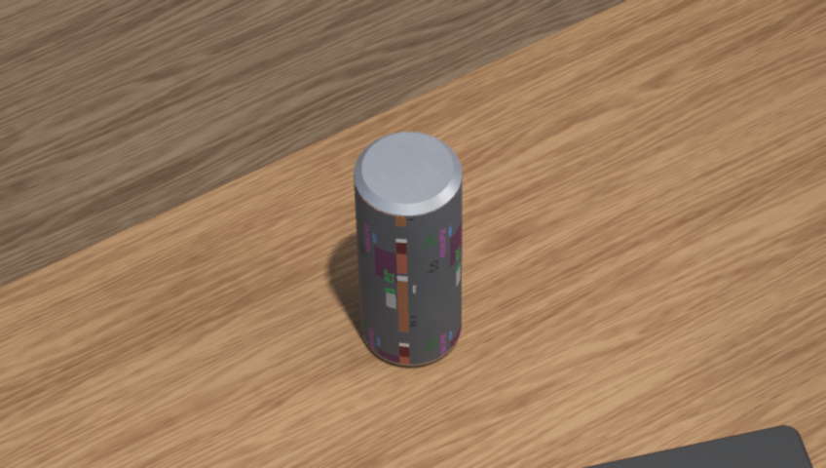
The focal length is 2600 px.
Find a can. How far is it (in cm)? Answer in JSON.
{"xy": [409, 247], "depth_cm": 127.3}
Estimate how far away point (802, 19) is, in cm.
150.5
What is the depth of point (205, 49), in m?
2.454
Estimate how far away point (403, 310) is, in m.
1.315
